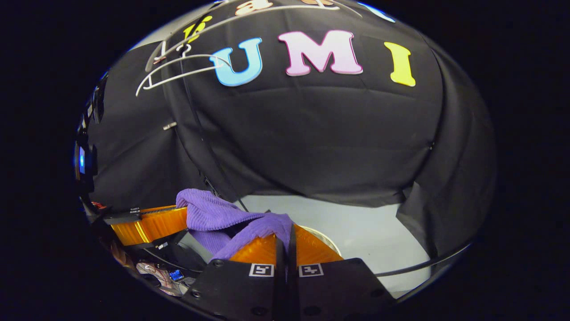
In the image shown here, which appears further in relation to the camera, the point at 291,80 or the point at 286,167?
the point at 286,167

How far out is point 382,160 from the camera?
717 mm

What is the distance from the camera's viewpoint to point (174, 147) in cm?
90.9

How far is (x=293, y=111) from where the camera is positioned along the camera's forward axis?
0.647 m

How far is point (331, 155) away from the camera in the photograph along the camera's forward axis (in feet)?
2.538

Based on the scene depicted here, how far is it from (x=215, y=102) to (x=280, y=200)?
3.207 ft

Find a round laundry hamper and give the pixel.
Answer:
[327,239]

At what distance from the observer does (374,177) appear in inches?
31.97

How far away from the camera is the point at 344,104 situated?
0.568m

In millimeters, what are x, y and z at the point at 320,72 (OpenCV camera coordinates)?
(153, -451, 491)

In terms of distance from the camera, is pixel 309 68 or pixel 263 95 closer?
pixel 309 68

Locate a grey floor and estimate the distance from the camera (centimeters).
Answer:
(356, 223), 88.2 centimeters

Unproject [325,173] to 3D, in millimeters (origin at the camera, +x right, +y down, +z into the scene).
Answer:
(249, 69, 872)

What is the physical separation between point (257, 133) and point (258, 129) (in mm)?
28

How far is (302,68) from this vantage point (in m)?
0.491

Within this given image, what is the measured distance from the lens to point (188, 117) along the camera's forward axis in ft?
2.591

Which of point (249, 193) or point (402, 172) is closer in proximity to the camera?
point (402, 172)

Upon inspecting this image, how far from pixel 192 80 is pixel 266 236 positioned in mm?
988

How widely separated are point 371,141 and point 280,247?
2.498 ft
